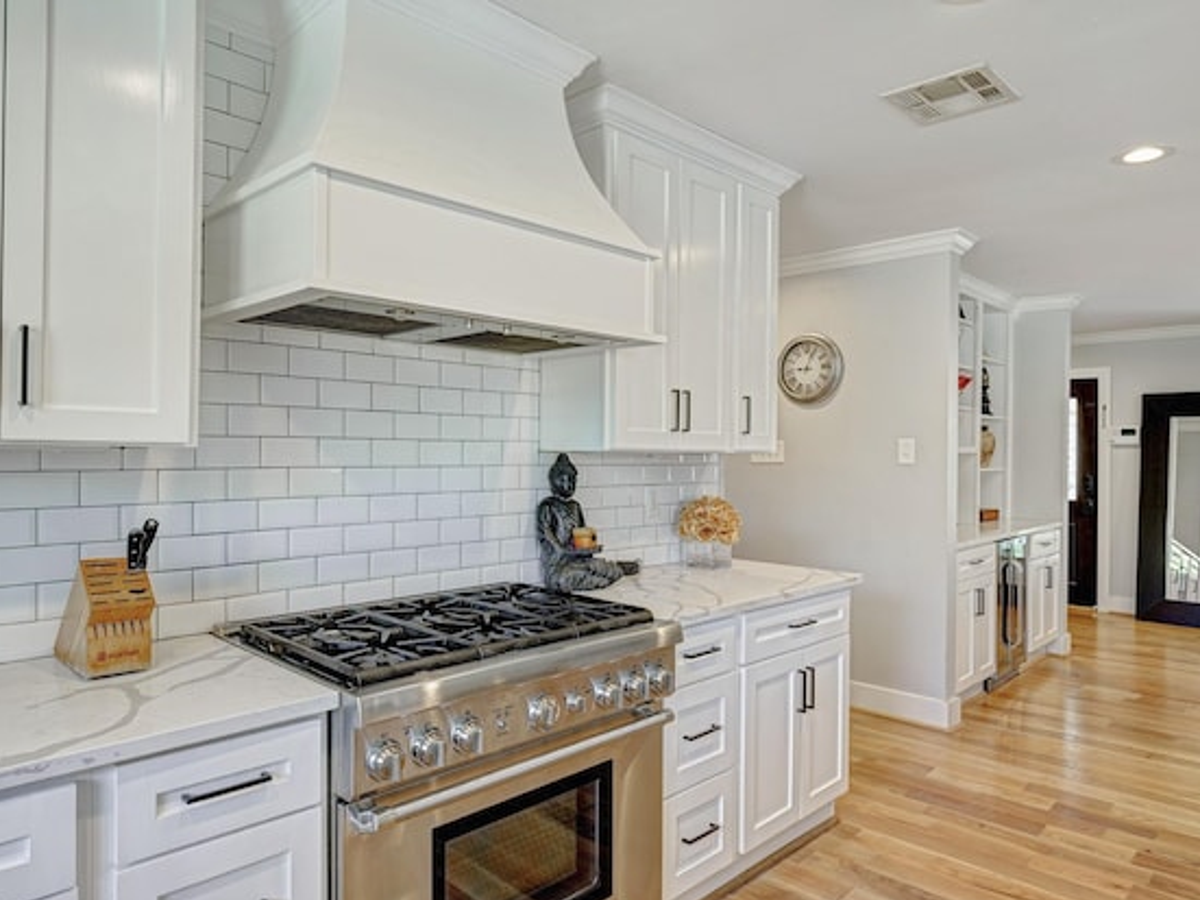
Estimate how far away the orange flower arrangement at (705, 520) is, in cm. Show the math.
Opposite edges: (676, 520), (741, 520)
Real size ≈ 24.1 cm
Apparent size = 741 - 676 = 65 px
Focal length ≈ 840 px
Distance = focal length * real size / apparent size = 840 * 24.1 / 65 = 311.4 cm
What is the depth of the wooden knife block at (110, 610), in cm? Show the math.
Opposite edges: (104, 557), (104, 677)
Real size ≈ 22.9 cm
Apparent size = 677 - 557 = 120 px
Distance = focal length * real size / apparent size = 840 * 22.9 / 120 = 160.3 cm
